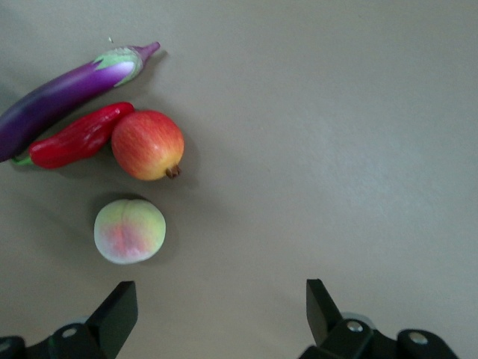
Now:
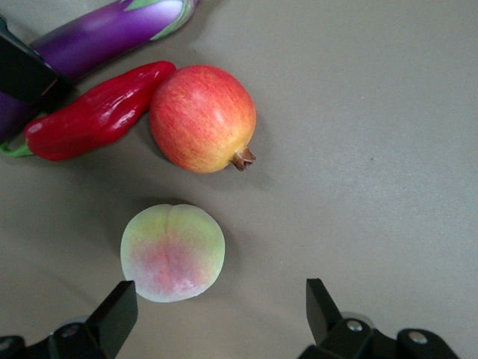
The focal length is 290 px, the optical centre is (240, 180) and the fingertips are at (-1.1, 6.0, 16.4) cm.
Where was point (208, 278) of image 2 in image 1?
[149, 248]
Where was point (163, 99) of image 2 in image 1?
[118, 134]
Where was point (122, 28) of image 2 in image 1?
[93, 81]
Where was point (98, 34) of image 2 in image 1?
[77, 85]
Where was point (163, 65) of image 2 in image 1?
[123, 105]
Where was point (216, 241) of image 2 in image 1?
[155, 224]
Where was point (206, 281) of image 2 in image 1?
[148, 250]
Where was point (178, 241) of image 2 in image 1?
[129, 224]
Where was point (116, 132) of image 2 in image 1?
[90, 151]
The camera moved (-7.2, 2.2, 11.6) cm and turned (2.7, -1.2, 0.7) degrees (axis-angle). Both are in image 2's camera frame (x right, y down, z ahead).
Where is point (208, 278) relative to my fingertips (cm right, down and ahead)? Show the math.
In image 1: (149, 248)
Lens distortion: small
With the camera's turn undone = (149, 248) rotated by (-2.7, 1.2, -0.7) degrees = (155, 263)
Parallax in x = 155 - 208 = -53 px
Pixels from centre = 155 - 240 = -85 px
Depth = (focal length · move right - pixels from centre · move ahead) / parallax = (290 · (-7.2) - (-85) · 11.6) / (-53) = (-2088 - (-986)) / (-53) = -1102 / (-53) = 20.8 cm
Right of the camera = (x - centre x) · depth / focal length = (208 - 240) · 20.8 / 290 = -2.3 cm
Down from the camera = (y - centre y) · depth / focal length = (278 - 180) · 20.8 / 290 = 7.0 cm
From the fingertips = (right, down, depth) - fingertips = (-2.3, 7.0, 20.8) - (-1.1, 6.0, 16.4) = (-1.2, 1.0, 4.4) cm
If I closed now, would that point be between the fingertips? no
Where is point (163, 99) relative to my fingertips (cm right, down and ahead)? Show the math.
In image 1: (118, 134)
Lens distortion: small
With the camera's turn undone = (118, 134) rotated by (-2.7, 1.2, -0.7) degrees = (125, 150)
Parallax in y = 150 - 99 = 51 px
Pixels from centre = 150 - 180 = -30 px
Depth = (focal length · move down - pixels from centre · move ahead) / parallax = (290 · 2.2 - (-30) · 11.6) / 51 = (638 - (-348)) / 51 = 986 / 51 = 19.3 cm
Right of the camera = (x - centre x) · depth / focal length = (163 - 240) · 19.3 / 290 = -5.1 cm
Down from the camera = (y - centre y) · depth / focal length = (99 - 180) · 19.3 / 290 = -5.4 cm
From the fingertips = (right, down, depth) - fingertips = (-5.1, -5.4, 19.3) - (-1.1, 6.0, 16.4) = (-4.0, -11.4, 2.9) cm
If I closed now, would that point be between the fingertips? no
